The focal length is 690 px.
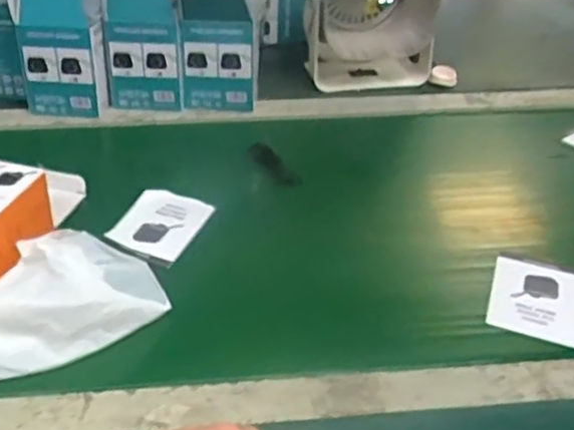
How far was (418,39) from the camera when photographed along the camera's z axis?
928 mm

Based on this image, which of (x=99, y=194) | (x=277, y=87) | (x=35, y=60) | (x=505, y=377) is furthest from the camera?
(x=277, y=87)

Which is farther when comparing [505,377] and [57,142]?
[57,142]

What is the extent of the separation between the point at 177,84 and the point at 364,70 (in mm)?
288

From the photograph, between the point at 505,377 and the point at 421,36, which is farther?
the point at 421,36

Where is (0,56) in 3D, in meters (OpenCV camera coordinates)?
(-0.353, -0.196, 0.819)

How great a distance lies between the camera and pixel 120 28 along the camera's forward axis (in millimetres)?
774

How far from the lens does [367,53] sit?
35.16 inches

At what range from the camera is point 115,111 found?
804 millimetres

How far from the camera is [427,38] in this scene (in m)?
0.916

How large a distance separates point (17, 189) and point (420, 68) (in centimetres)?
59.3

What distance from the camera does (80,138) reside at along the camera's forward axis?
0.825m

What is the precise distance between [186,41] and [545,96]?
481 millimetres

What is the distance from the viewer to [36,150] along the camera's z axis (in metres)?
0.826

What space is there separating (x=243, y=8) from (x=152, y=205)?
254mm

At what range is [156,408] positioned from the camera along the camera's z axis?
0.452 meters

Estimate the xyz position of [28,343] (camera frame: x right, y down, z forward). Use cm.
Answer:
(-17.9, 8.9, 47.2)

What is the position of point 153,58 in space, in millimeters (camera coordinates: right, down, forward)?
(-158, -185, 794)

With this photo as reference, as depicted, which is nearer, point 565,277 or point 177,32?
point 565,277

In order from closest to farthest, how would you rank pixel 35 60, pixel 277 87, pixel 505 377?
pixel 505 377, pixel 35 60, pixel 277 87

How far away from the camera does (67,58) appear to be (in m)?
0.767

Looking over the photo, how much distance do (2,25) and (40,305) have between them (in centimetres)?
46.9

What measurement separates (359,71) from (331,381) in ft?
1.916
